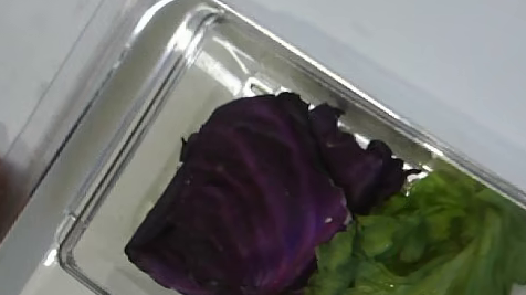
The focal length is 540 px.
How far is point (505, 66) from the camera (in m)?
0.265
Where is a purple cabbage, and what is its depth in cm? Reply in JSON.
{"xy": [269, 181], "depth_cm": 23.6}
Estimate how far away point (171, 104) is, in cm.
29.2
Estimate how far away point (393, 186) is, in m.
0.246
